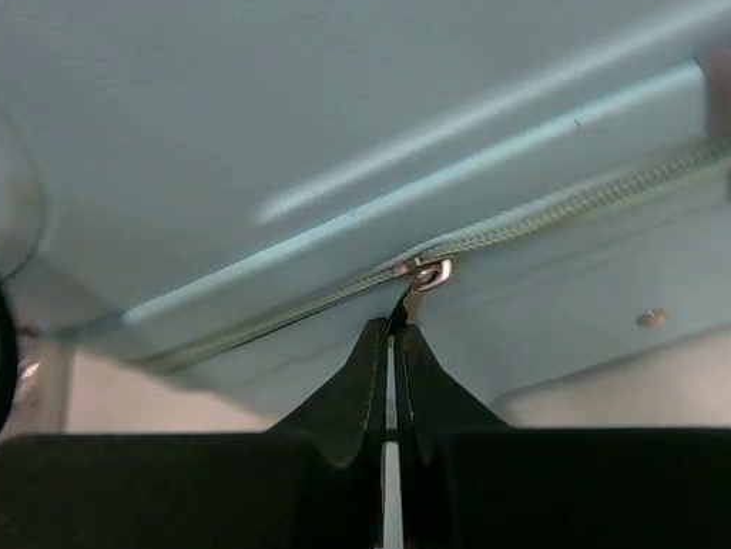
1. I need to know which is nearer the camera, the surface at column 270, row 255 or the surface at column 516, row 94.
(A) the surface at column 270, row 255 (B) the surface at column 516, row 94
B
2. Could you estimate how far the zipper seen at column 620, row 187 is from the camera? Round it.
5 inches
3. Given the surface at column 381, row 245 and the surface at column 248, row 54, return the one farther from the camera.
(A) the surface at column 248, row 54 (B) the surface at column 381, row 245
B
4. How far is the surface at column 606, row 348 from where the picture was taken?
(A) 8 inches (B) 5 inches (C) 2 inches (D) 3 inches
A
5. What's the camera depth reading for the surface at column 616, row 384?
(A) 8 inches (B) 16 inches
A
